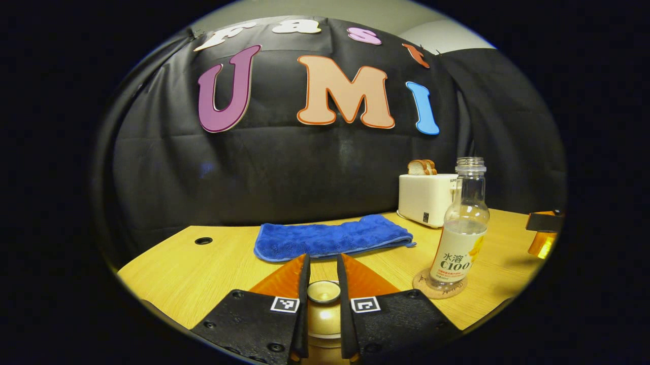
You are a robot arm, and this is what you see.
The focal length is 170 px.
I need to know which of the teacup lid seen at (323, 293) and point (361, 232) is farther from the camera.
Point (361, 232)

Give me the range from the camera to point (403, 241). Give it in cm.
30.1 cm

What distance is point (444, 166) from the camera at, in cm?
57.2 cm

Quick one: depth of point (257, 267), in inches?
9.7 in

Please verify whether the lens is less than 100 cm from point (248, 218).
Yes

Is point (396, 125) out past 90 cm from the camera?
No

